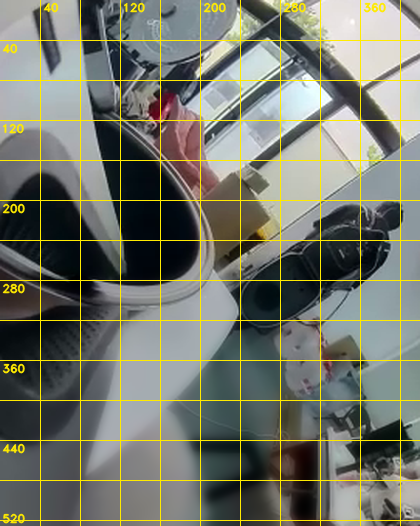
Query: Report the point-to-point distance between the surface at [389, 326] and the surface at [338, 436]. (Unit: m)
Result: Roughly 2.19 m in a straight line.
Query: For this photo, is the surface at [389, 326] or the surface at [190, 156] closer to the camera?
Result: The surface at [190, 156] is closer.
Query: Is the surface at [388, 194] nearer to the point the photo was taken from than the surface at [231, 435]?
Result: no
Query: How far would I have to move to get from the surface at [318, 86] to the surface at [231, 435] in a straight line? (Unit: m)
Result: Approximately 3.98 m.
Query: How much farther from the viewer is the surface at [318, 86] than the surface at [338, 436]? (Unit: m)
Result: That's about 1.54 m.
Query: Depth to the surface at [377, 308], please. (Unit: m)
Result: It's 2.56 m away.
